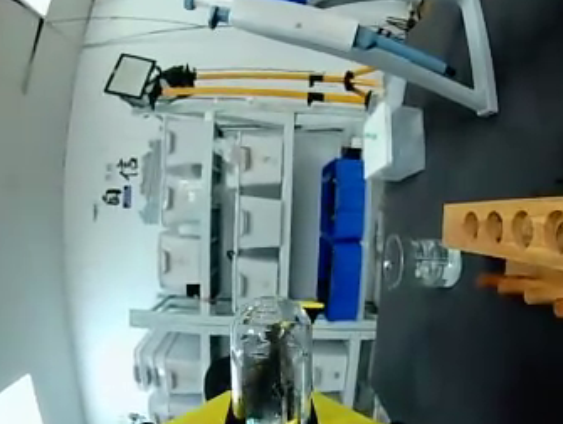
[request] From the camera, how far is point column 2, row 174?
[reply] About 1672mm.
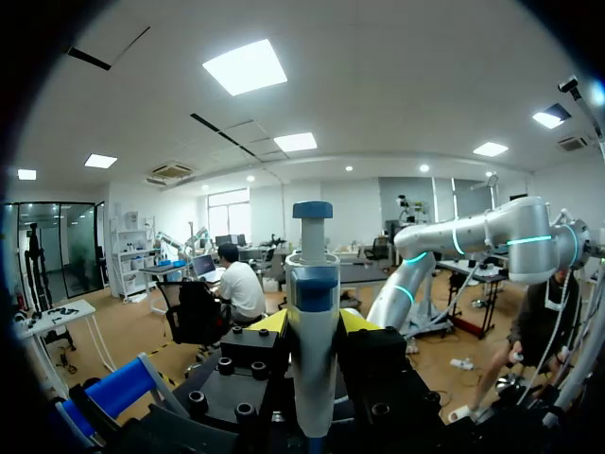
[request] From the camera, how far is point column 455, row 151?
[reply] About 2970mm.
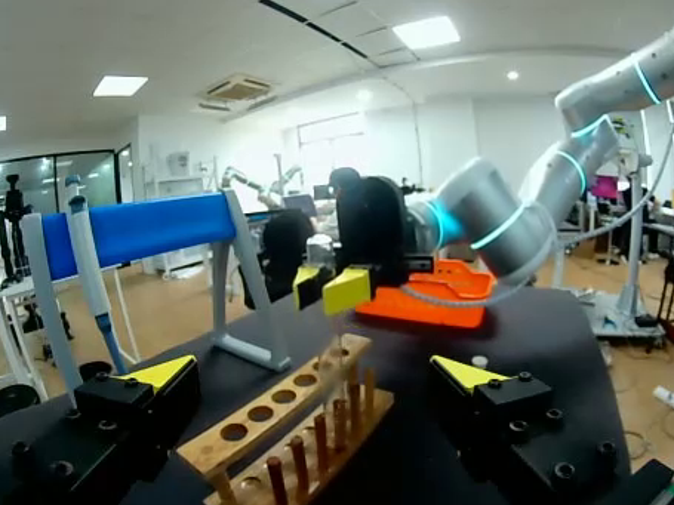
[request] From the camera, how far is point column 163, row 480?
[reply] About 215mm.
